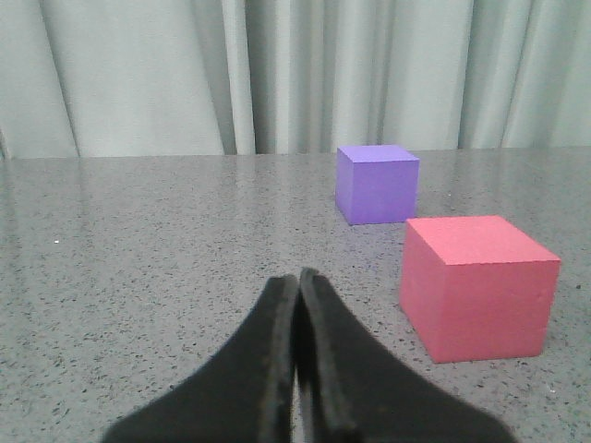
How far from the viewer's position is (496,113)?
68.4 centimetres

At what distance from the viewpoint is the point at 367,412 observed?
0.202ft

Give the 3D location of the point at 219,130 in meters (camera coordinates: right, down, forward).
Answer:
(-0.108, -0.102, 0.640)

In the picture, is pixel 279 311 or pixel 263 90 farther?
pixel 263 90

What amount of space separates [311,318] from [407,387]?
32mm

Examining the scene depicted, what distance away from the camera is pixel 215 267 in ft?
1.125

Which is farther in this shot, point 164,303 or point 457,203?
point 457,203

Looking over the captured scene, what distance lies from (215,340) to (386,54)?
0.524m

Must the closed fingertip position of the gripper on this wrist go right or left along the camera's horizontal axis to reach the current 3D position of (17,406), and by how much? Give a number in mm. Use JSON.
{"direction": "left", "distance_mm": 131}

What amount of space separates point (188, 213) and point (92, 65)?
27.9 centimetres

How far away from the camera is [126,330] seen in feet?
0.887

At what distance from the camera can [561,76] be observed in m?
0.692

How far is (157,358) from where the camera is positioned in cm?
24.8

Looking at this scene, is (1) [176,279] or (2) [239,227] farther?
(2) [239,227]

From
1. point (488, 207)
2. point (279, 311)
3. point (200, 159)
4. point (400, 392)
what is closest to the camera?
point (400, 392)

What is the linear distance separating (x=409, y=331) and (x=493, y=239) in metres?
0.073

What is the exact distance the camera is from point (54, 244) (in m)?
0.378

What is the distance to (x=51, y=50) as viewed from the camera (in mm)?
574

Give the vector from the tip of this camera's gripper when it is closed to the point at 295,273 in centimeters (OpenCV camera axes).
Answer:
(0.0, 2.0, 22.1)

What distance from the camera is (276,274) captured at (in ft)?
1.096

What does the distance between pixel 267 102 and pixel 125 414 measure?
49.5 cm

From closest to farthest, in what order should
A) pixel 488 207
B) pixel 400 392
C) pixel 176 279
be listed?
pixel 400 392 < pixel 176 279 < pixel 488 207

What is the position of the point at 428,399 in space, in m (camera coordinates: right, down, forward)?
(0.019, 0.028, 0.066)

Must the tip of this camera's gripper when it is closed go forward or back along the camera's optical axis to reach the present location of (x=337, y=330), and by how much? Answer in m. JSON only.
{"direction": "back", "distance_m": 0.025}

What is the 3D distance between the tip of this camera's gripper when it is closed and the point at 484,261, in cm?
14.7

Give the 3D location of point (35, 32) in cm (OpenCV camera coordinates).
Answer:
(-31.5, -20.6, 55.6)

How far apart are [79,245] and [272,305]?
1.056 feet
